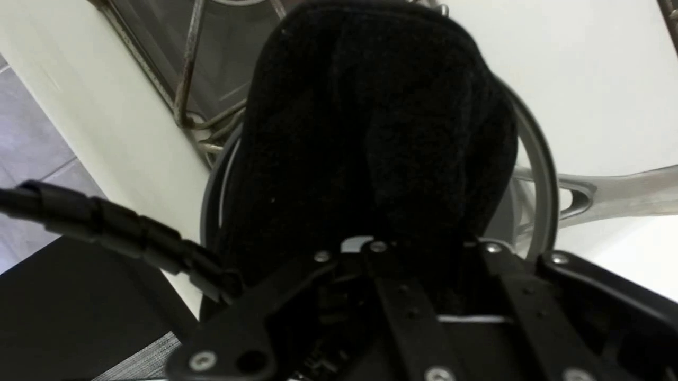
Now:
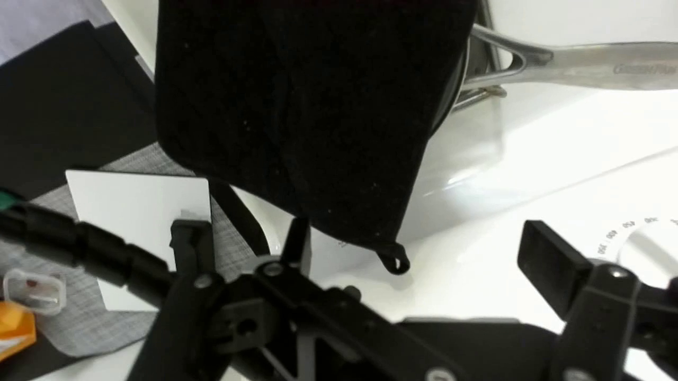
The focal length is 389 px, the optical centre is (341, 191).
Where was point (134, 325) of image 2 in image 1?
out of view
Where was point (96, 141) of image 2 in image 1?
[95, 348]
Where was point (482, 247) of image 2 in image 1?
out of view
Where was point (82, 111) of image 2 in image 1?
[83, 315]
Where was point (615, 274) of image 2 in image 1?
on the gripper
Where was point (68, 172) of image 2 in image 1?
out of view
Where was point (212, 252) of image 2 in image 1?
out of view
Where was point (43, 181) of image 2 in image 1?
out of view
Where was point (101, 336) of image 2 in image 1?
out of view
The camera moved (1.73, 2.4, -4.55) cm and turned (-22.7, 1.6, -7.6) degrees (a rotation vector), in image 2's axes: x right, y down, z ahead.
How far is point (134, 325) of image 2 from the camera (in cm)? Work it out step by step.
Same point in image 1: out of view, so can't triangulate
Depth: about 71.0 cm
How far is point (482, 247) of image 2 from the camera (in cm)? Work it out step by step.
Same point in image 1: out of view, so can't triangulate
Depth: about 50.8 cm
